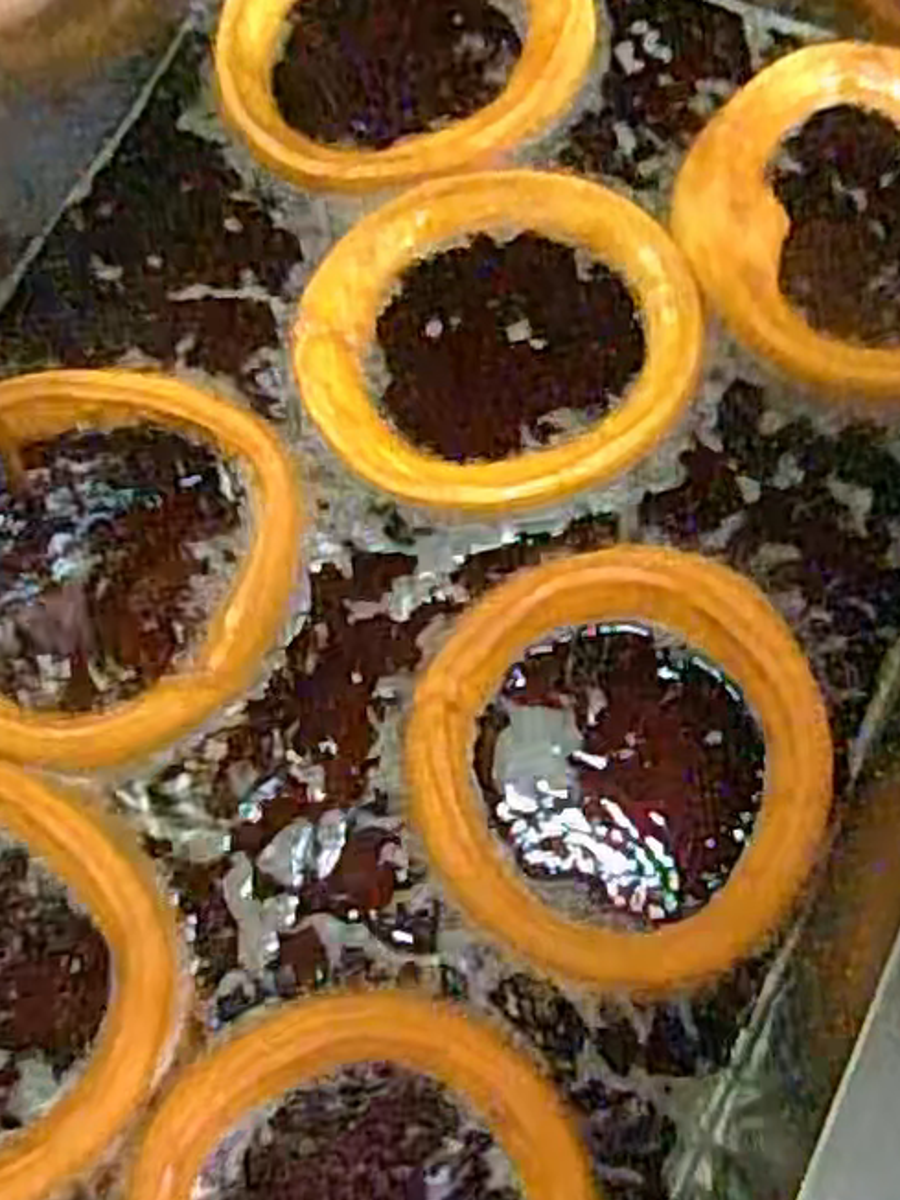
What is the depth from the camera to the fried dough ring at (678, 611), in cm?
55.1
